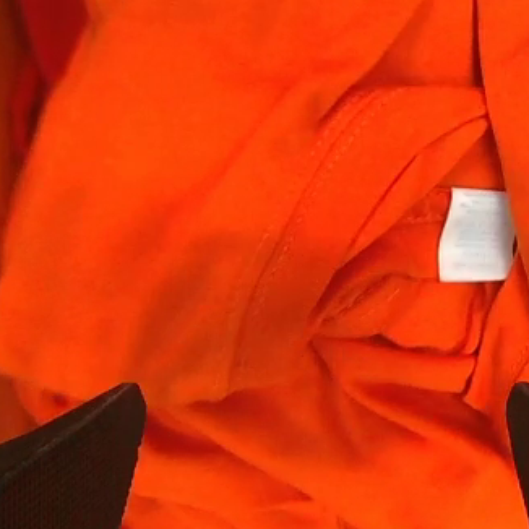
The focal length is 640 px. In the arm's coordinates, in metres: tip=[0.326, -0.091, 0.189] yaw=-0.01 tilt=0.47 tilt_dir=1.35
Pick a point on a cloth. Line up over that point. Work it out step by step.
Cloth: pixel (281, 93)
Spot straight below the gripper: (311, 325)
Offset right in the picture: about -0.006 m
Offset up in the picture: about 0.063 m
Picture right, in the arm's axes = (cos(yaw), sin(yaw)) = (cos(-0.01), sin(-0.01)) = (1.000, -0.010)
Picture up, in the arm's axes = (-sin(yaw), cos(yaw)) = (0.010, 1.000)
Move = offset right * picture right + offset up * picture up = -0.006 * (1.000, -0.010) + 0.063 * (0.010, 1.000) = (-0.005, 0.063) m
Target = tip + move = (0.326, -0.091) + (-0.005, 0.063) = (0.321, -0.028) m
Distance to move = sqrt((-0.005)^2 + 0.063^2) = 0.063 m
Already lined up (within 0.02 m)? 0.063 >= 0.02, so no
